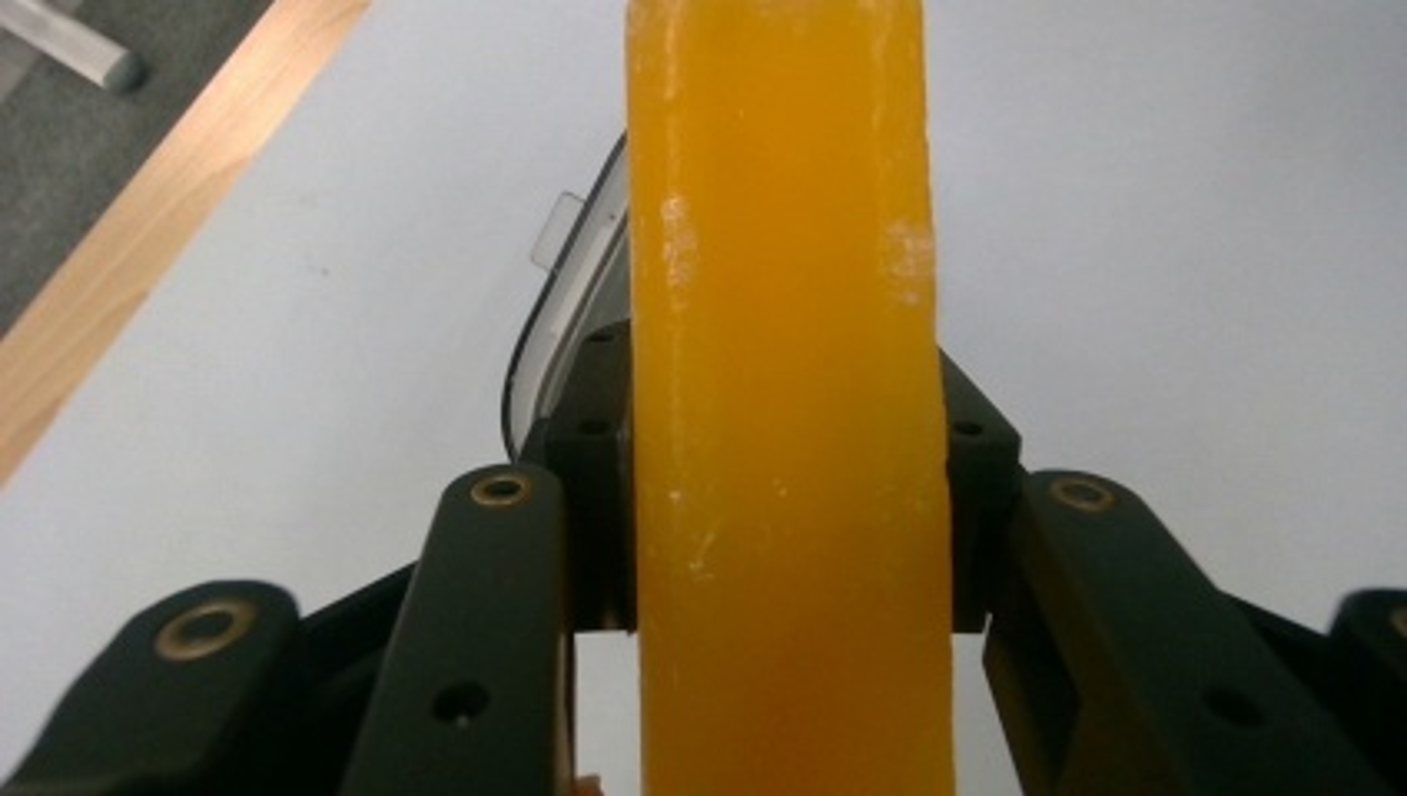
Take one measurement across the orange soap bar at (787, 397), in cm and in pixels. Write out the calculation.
Actual span ≈ 3.3 cm
Edges: (633, 401), (942, 394)
Span in the image = √((942 - 633)² + (401 - 394)²) = 309 px
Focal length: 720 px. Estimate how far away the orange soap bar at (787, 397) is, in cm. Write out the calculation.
Distance from the camera = focal length × actual span / span in the image = 720 × 3.3 / 309 = 7.7 cm
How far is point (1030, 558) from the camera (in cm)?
7.3
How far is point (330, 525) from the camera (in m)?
0.23
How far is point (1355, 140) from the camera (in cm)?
22.4
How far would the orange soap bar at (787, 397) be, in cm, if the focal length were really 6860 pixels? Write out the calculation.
Distance from the camera = focal length × actual span / span in the image = 6860 × 3.3 / 309 = 73.3 cm
